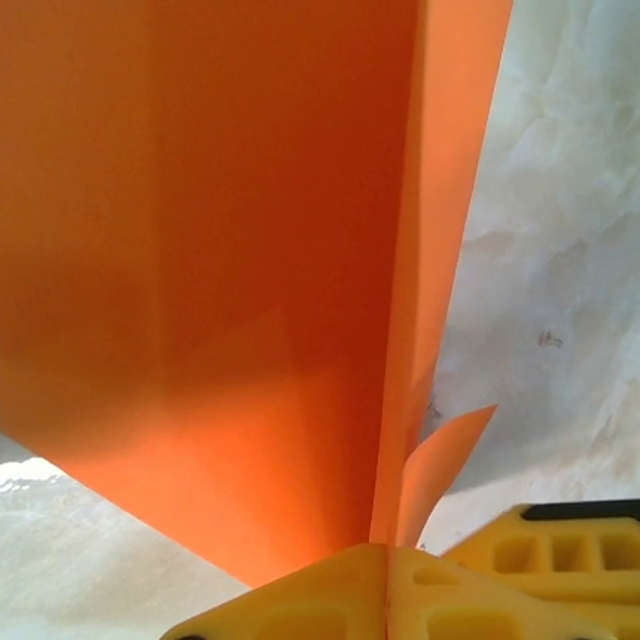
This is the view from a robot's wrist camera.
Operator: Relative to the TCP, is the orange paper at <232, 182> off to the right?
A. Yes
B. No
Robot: B
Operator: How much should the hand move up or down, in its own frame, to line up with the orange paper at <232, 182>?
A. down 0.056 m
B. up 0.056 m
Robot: B
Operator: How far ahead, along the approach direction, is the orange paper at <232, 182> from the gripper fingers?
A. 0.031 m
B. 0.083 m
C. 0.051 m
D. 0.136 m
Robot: A
